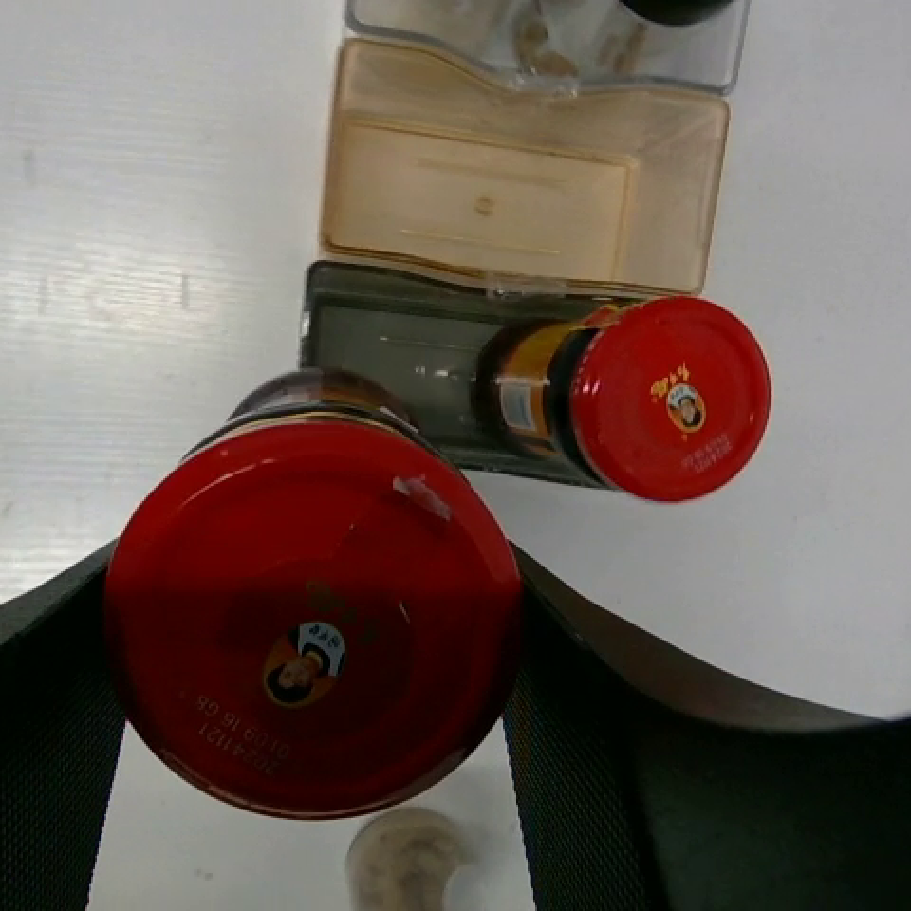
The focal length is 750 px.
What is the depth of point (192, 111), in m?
0.33
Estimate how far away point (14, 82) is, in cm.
32.4
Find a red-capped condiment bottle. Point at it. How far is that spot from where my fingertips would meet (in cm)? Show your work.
Where the fingertips would meet: at (316, 548), depth: about 14.9 cm
Red-capped condiment bottle: at (314, 589), depth: about 10.6 cm
Ahead = object depth - fingertip depth = 10.6 - 14.9 = -4.3 cm
Right of the fingertips: about 0.1 cm
Down from the fingertips: about 0.1 cm
Total distance = sqrt(ahead^2 + right^2 + down^2) = sqrt((-4.3)^2 + 0.1^2 + 0.1^2) = 4.3 cm
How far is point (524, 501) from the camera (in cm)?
37.1
